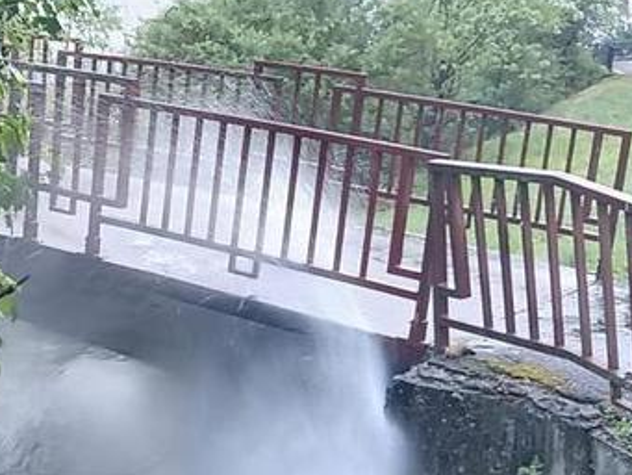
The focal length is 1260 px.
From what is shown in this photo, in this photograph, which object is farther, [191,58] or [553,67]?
[553,67]

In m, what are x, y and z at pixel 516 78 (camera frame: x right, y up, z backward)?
(3.20, 2.55, -20.83)

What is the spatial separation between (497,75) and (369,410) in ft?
45.8

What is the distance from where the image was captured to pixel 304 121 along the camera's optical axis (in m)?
13.0

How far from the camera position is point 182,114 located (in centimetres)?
775

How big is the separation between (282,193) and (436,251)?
4695 millimetres

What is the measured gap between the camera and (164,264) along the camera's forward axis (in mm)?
8416

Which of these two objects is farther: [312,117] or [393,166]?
[312,117]

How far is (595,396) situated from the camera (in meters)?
6.12

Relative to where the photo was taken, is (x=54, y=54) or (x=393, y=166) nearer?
(x=393, y=166)

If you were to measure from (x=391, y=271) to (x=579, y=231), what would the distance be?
4.10 ft

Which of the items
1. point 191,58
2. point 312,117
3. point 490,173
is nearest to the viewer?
point 490,173

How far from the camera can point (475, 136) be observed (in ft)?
51.0

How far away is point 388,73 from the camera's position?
59.8 ft

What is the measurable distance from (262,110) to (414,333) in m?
6.68

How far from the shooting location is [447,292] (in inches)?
260

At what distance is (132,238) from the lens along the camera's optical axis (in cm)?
915

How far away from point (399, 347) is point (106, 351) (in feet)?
8.40

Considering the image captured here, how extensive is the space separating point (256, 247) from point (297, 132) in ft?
3.26

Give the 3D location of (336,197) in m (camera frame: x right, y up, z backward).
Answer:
(0.17, 0.35, -11.10)

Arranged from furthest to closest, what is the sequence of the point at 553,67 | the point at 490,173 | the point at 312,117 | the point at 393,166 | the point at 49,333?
the point at 553,67 → the point at 312,117 → the point at 49,333 → the point at 393,166 → the point at 490,173

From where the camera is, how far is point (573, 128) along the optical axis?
1058cm

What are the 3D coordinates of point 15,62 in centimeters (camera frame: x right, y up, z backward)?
(-119, 69, -491)
